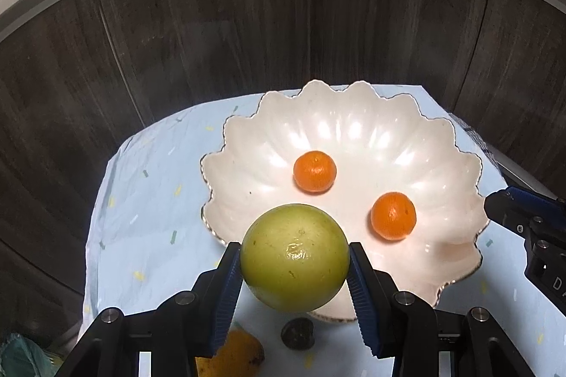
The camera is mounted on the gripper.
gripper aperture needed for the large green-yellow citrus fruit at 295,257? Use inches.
Approximately 1.7 in.
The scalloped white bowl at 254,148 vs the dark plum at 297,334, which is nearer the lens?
The dark plum.
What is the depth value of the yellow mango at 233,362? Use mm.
Approximately 158 mm.
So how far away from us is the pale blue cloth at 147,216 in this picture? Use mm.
Approximately 271 mm.
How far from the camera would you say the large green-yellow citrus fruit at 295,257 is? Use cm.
Approximately 8.9 cm.
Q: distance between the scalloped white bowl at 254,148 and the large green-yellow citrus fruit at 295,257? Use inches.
Approximately 8.7 in.
